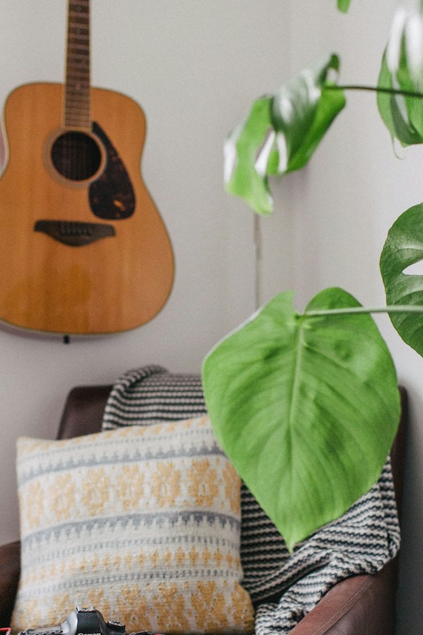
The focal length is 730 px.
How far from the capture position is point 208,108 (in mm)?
1872

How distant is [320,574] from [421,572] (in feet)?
1.04

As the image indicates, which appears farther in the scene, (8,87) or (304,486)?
(8,87)

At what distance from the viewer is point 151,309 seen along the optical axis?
1.64 meters

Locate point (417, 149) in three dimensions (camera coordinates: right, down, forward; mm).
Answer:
(384, -313, 1385)

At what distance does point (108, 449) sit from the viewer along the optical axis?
1285 mm

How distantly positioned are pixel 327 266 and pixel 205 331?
34cm

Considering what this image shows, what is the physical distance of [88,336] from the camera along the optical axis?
5.29 feet

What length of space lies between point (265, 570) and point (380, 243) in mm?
695

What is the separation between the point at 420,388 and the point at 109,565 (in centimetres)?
65

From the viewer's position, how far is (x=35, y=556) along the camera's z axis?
122cm

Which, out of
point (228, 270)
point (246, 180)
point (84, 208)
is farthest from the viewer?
point (228, 270)

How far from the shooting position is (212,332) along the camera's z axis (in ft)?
6.01

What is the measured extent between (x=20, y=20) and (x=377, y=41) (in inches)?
32.4

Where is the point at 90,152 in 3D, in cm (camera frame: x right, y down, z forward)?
(-27, -37, 161)

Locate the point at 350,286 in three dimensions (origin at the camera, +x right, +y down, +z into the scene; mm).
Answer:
(310, -69, 1652)

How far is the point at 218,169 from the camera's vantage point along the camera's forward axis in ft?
6.13

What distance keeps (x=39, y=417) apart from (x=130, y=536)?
0.56m

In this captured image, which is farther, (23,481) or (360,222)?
(360,222)

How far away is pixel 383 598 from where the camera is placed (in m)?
1.07

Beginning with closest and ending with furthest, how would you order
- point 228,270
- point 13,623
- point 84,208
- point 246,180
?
point 246,180 < point 13,623 < point 84,208 < point 228,270

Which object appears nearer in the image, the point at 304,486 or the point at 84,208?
the point at 304,486

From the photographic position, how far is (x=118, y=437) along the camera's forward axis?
4.29 ft
